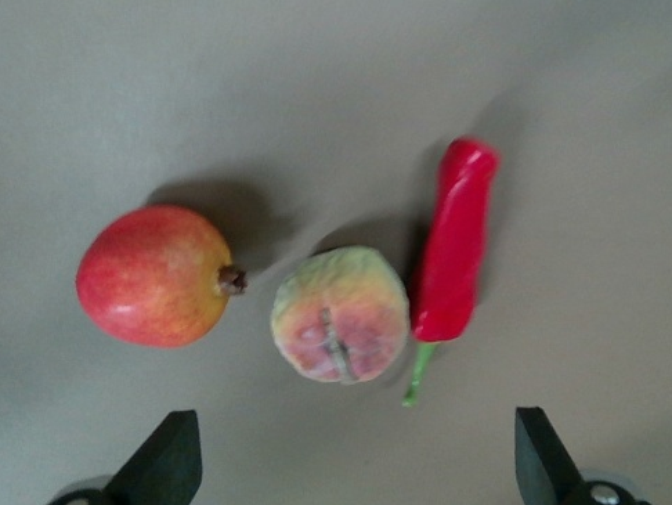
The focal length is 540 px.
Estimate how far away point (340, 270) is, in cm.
29.8
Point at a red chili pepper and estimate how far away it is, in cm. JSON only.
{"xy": [443, 300], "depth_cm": 30.3}
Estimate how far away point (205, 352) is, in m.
0.360
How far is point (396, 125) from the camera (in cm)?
28.9
